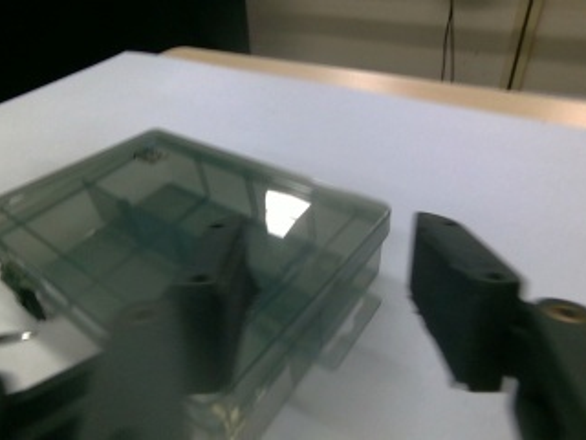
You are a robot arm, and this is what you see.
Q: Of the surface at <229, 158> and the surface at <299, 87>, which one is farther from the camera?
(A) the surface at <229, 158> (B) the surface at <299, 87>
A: (B)
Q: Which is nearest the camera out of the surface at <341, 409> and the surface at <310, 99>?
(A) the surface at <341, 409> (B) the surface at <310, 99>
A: (A)
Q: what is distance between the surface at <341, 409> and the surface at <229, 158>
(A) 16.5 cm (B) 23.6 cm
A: (A)
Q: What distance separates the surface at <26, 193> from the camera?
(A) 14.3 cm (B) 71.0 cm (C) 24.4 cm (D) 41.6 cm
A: (C)
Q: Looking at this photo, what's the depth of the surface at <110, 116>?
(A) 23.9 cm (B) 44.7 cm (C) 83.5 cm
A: (B)
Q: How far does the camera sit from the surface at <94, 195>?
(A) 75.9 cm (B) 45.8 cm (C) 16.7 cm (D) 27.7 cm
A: (D)
